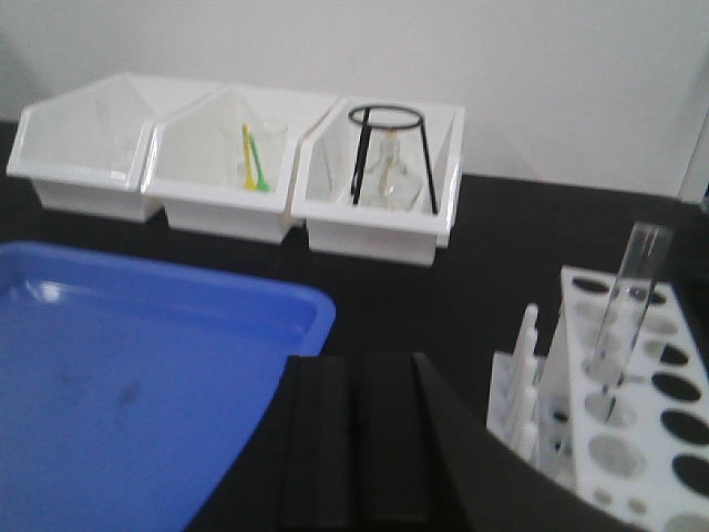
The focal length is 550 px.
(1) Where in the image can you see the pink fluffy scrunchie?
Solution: This photo doesn't show any pink fluffy scrunchie.
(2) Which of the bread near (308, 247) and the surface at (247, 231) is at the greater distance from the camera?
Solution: I can't find the bread in this picture.
(3) From the viewpoint of this shot, is the rack near (620, 432) under 35cm away?
Solution: Yes
(4) Which one is deeper in the image, the surface at (573, 392) or the surface at (390, 402)?
Solution: The surface at (573, 392)
(5) How far is it from the surface at (203, 90) over to the surface at (473, 384)?
Solution: About 54cm
(6) What distance is there between the surface at (336, 32) and the blue tray near (132, 377)?
Solution: About 52cm
